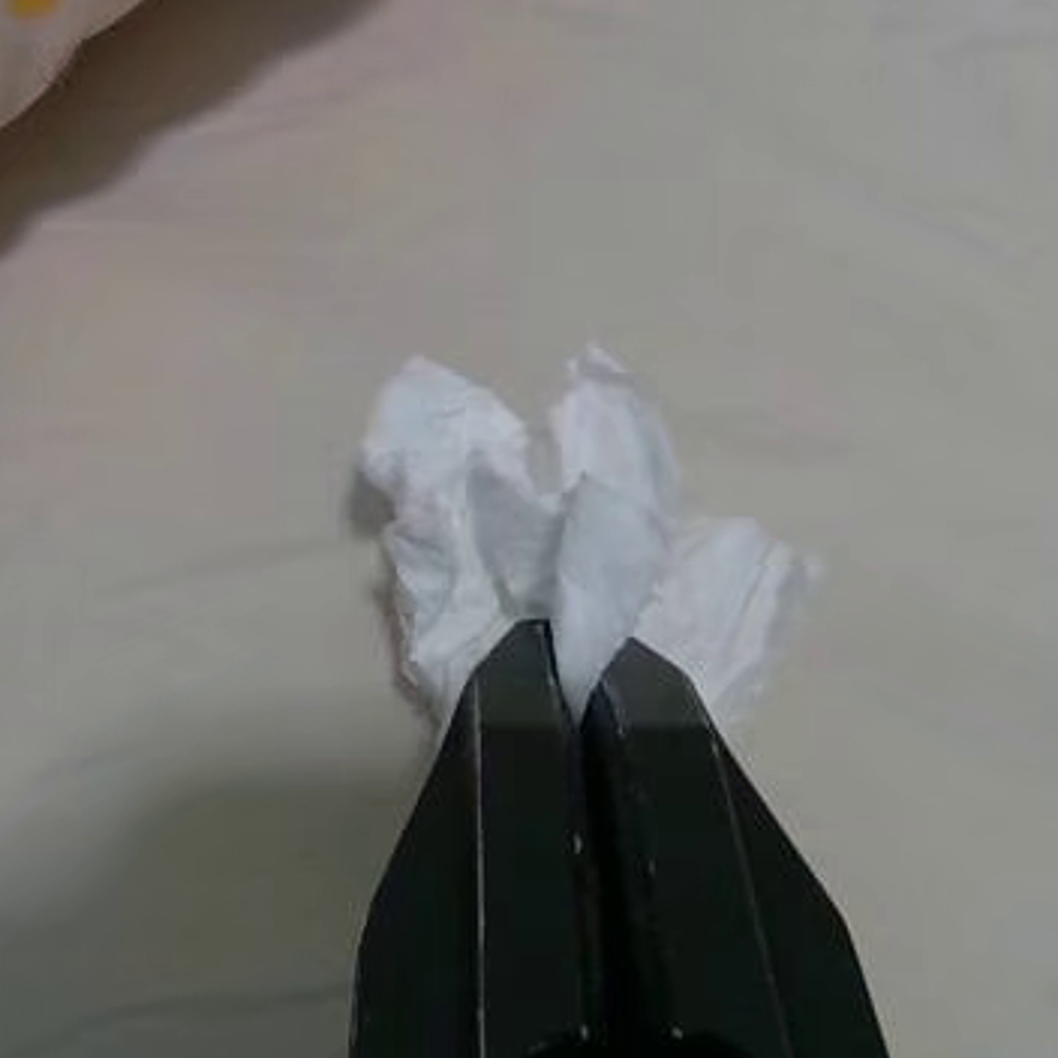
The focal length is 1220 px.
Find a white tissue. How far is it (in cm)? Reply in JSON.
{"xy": [515, 524], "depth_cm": 11.4}
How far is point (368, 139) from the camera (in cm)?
16.7
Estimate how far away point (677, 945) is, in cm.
6.8
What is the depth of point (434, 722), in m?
0.12
